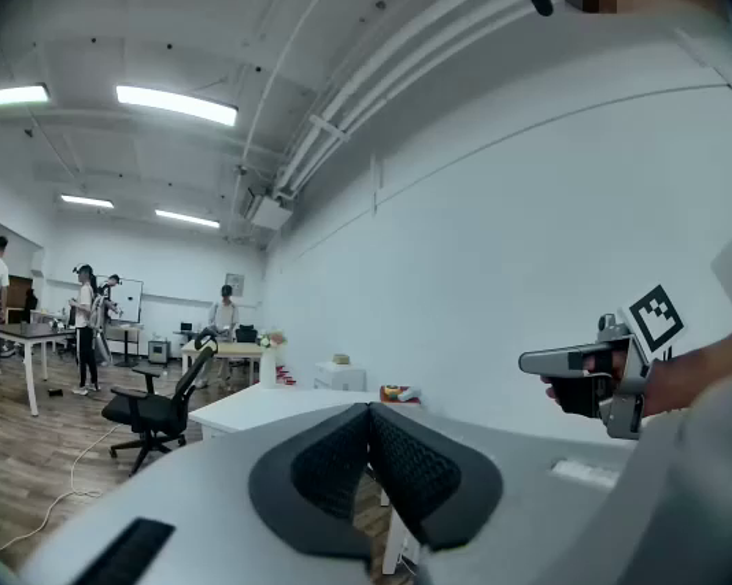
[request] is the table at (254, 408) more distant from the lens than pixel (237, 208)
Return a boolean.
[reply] false
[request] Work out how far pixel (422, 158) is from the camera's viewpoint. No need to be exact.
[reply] about 1.4 metres
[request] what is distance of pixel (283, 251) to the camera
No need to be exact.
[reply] about 4.0 metres
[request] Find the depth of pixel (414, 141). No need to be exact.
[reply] about 1.5 metres
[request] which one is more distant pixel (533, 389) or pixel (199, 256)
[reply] pixel (199, 256)
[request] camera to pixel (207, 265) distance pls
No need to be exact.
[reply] about 4.6 metres
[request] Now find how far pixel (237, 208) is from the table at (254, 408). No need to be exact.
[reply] about 4.3 metres
